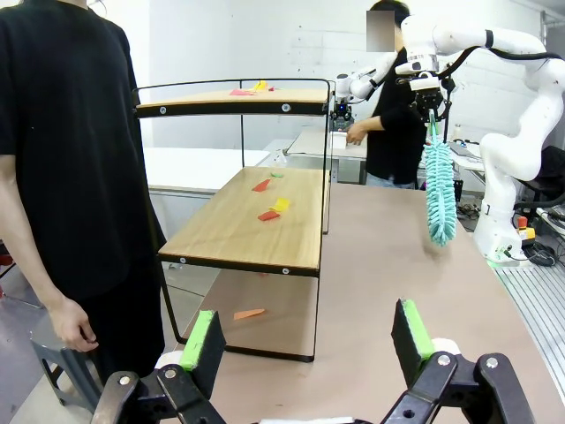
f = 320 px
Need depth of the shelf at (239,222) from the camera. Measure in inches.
Around 18.0 inches
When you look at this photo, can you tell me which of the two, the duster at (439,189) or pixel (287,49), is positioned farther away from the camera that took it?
Pixel (287,49)
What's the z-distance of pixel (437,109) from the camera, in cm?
Around 76.1 centimetres
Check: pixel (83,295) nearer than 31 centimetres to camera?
No
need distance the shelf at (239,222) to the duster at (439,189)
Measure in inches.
Around 17.9 inches
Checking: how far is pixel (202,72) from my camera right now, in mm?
Around 2384 millimetres
